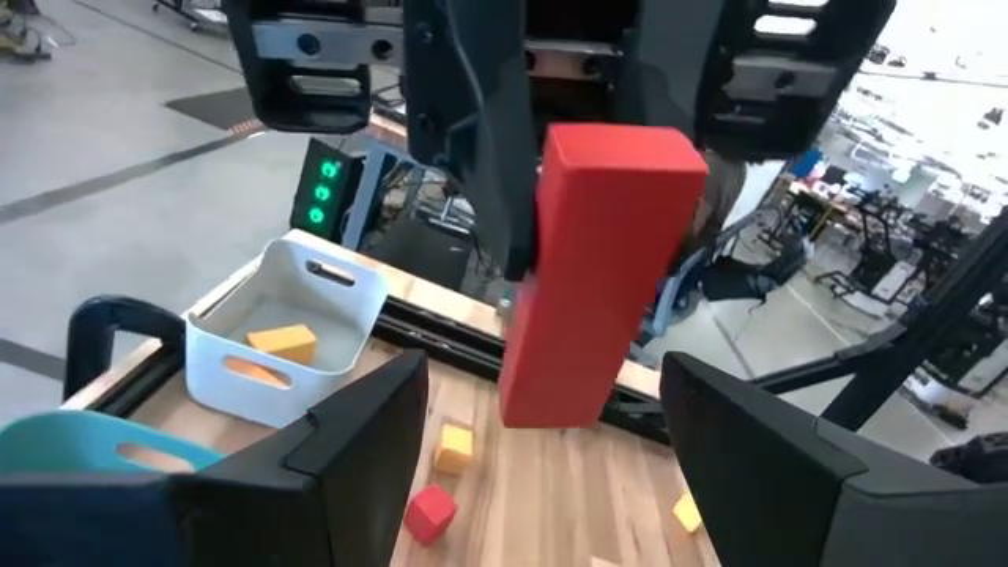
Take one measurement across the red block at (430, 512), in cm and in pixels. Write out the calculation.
True size ≈ 4.1 cm
Edges: (411, 532), (449, 494)
Size in the image = √((449 - 411)² + (532 - 494)²) = 54 px
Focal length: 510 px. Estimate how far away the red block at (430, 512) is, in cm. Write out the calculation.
Distance = focal length · true size / size in the image = 510 · 4.1 / 54 = 38.7 cm
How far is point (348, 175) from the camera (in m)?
2.128
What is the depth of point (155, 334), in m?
0.440
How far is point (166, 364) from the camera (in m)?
0.431
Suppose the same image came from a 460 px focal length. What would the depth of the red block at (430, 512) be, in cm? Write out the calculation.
Distance = focal length · true size / size in the image = 460 · 4.1 / 54 = 34.9 cm
